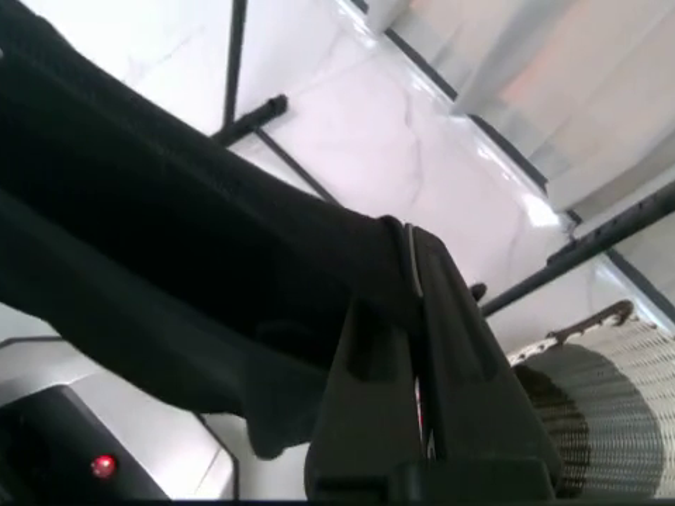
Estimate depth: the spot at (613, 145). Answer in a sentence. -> The camera is separated from the spot at (613, 145) by 1.16 m.
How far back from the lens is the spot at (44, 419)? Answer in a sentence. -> The spot at (44, 419) lies at roughly 0.62 m from the camera.
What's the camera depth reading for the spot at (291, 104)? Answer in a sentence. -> In this image, the depth of the spot at (291, 104) is roughly 1.27 m.
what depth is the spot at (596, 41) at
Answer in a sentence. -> In camera coordinates, the spot at (596, 41) has a depth of 1.08 m.
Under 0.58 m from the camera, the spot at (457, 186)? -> nope
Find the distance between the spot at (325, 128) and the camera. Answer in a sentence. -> The range from the camera to the spot at (325, 128) is 1.27 m.
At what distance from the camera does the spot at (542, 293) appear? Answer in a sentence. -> In this image, the depth of the spot at (542, 293) is roughly 1.23 m.
